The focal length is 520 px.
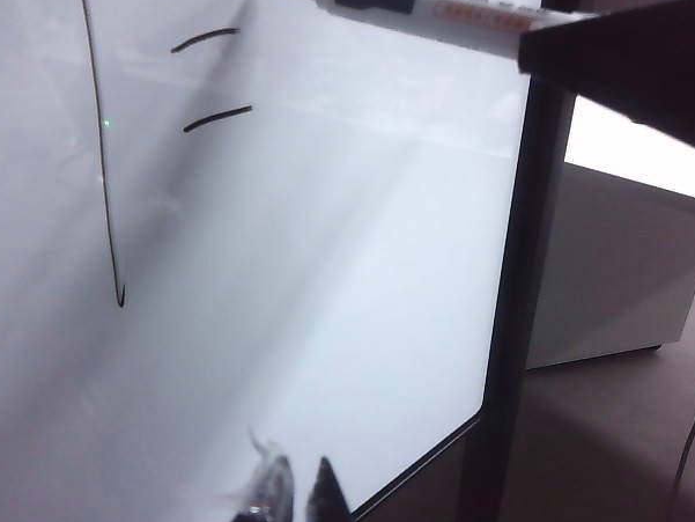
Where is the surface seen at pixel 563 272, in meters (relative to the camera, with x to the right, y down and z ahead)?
(0.556, 0.030, 1.349)

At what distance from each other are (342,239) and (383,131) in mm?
59

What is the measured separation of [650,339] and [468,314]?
1433mm

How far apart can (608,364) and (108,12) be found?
1651 millimetres

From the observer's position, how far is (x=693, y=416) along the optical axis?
1.340 meters

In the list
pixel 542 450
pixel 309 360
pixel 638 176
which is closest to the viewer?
pixel 309 360

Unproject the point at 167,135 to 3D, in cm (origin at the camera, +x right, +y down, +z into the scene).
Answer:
(-6.6, -4.6, 19.5)

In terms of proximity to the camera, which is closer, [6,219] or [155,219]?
[6,219]

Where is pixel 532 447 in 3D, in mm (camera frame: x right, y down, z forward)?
(449, 452, 1269)

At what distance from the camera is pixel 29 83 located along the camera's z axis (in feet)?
0.530

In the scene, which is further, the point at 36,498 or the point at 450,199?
the point at 450,199

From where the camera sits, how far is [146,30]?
0.586 feet

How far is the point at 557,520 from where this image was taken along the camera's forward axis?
3.591ft

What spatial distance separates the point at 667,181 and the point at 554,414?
2.653 ft

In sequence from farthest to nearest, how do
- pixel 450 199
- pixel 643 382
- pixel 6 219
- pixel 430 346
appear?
pixel 643 382
pixel 430 346
pixel 450 199
pixel 6 219

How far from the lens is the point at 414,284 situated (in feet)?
1.103

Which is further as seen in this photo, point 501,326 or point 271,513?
point 501,326

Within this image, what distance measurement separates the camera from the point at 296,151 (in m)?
0.236

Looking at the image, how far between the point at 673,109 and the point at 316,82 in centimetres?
14.6

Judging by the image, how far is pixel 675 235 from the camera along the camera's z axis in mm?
1385

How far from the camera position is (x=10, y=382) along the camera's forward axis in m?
0.188

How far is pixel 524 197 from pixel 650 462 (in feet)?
3.745

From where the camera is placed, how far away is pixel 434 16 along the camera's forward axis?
0.528 feet
